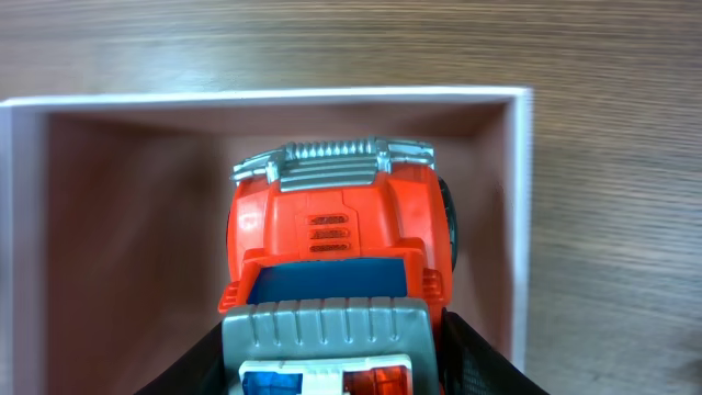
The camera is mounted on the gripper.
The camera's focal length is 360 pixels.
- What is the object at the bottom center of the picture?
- It is an orange-red toy truck with gray parts and a blue and red light bar.
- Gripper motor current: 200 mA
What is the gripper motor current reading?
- 200 mA
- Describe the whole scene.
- An orange-red toy truck with a gray front bumper is seen from above, between two dark gripper fingers at the bottom of the view. It is in or just above an open box with pale edges and a pinkish-brown inside. The box sits on a brown wood-grain surface.
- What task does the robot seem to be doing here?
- It seems to be picking up a toy truck from an open box or placing it inside.
- Between the spot at (449, 249) and the truck at (333, 229), how far is it?
- 2.9 centimetres
